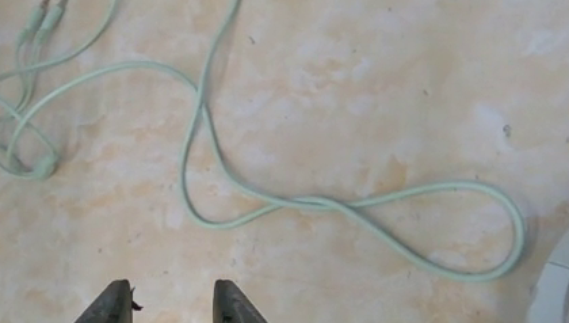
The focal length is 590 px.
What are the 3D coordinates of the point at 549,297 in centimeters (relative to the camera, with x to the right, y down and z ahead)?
(9.5, 5.0, 22.7)

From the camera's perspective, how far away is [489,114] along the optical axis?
309 millimetres

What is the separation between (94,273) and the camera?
0.38 metres

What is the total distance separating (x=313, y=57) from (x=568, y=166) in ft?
0.47

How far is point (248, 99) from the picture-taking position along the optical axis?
1.199 feet

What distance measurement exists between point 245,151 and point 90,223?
125 mm

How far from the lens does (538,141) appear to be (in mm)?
297

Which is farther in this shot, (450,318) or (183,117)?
(183,117)

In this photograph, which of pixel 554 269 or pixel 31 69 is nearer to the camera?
pixel 554 269

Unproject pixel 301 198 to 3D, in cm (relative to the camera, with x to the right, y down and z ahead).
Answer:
(0.8, 2.1, 33.3)

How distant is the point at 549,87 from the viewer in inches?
11.88

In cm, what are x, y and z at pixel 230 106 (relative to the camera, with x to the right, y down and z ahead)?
(-3.5, -3.4, 36.9)

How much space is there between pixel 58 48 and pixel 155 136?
12.9cm

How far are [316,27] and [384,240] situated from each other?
133mm

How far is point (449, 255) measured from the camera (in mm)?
299

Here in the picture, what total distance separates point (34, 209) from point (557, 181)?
335 millimetres

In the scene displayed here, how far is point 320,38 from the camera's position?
356 mm

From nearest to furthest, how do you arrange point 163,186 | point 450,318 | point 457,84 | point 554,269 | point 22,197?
point 554,269
point 450,318
point 457,84
point 163,186
point 22,197

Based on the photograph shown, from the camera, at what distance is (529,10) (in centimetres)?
31.5

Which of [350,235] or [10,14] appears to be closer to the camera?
[350,235]

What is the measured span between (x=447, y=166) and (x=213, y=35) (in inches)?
6.75

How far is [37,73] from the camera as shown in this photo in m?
0.45

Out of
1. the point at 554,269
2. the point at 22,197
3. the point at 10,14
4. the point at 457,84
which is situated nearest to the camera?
the point at 554,269
